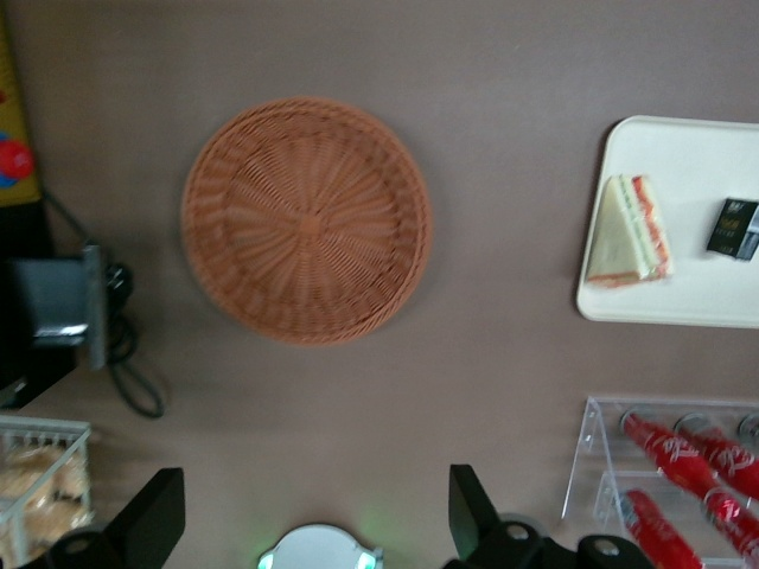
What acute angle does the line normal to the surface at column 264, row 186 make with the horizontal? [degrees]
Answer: ~87°
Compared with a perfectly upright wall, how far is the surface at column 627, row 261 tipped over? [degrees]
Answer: ~7°
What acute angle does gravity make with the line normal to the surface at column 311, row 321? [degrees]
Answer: ~45°
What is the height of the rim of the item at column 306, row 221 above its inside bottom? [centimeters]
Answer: ~4 centimetres
